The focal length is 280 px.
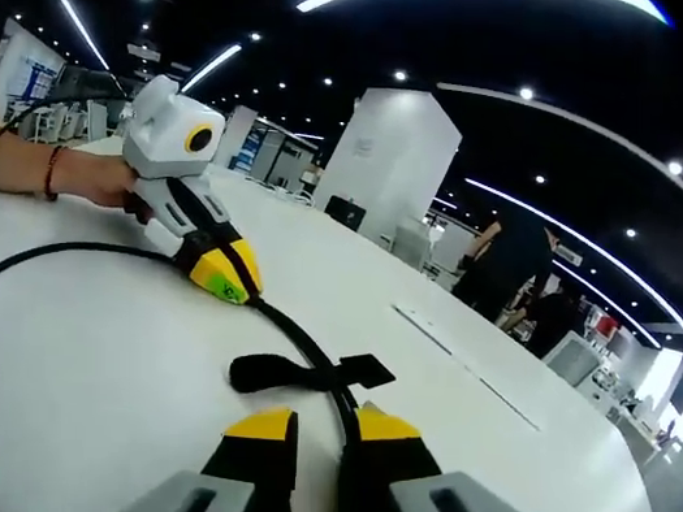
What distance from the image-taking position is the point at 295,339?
191mm

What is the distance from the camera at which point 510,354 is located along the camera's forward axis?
1.683 feet

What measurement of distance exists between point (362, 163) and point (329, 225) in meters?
2.130

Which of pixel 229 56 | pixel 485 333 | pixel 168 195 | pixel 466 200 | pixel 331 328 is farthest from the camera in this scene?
pixel 466 200

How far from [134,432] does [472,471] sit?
0.199 m

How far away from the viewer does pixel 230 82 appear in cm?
467.7

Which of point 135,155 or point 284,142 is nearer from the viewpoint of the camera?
point 135,155

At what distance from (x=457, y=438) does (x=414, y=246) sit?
2.358m

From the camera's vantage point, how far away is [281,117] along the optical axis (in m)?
5.389

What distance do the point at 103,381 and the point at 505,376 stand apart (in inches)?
18.84

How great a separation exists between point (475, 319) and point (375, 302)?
1.488ft

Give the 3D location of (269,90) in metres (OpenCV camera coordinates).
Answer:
(-1.356, -3.383, 4.668)

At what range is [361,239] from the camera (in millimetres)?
1079

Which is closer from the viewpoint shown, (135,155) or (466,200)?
(135,155)

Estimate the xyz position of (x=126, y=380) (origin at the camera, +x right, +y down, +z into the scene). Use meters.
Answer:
(-0.096, 0.054, 0.085)

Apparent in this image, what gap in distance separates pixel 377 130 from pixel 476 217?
10.332 ft

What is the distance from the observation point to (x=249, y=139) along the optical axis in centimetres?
533.4

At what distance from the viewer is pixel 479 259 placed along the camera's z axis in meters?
1.782

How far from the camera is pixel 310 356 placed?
179 mm

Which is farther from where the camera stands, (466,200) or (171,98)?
(466,200)

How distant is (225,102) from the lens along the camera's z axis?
5.118 metres

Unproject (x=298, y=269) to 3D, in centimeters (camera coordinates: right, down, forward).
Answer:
(-5.6, 1.8, 35.7)

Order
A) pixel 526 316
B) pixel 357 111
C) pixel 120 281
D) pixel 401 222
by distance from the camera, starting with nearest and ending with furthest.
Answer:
pixel 120 281 < pixel 526 316 < pixel 401 222 < pixel 357 111
